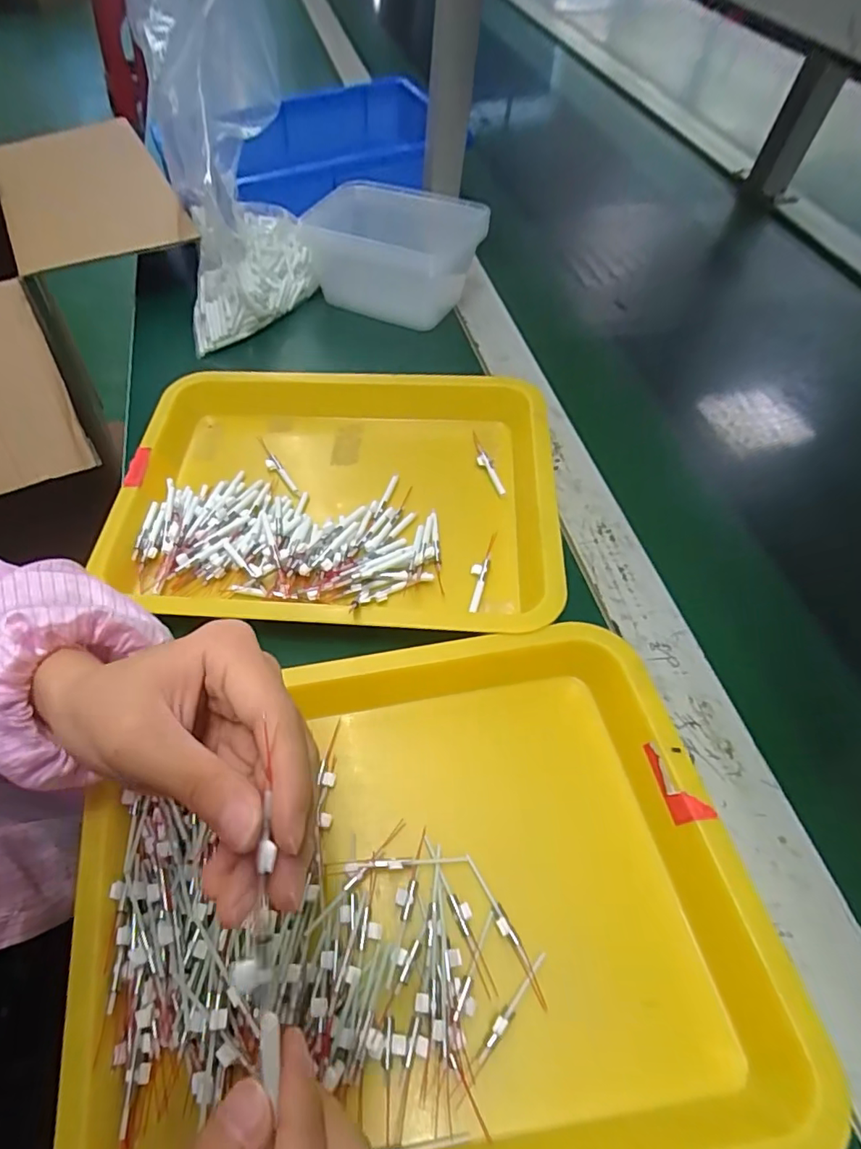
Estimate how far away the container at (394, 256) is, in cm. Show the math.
Edge pixels: (299, 225), (488, 225)
Physical size ≈ 20.5 cm
Size in the image = 488 - 299 = 189 px
Focal length ≈ 540 px
Distance = focal length × physical size / size in the image = 540 × 20.5 / 189 = 58.6 cm
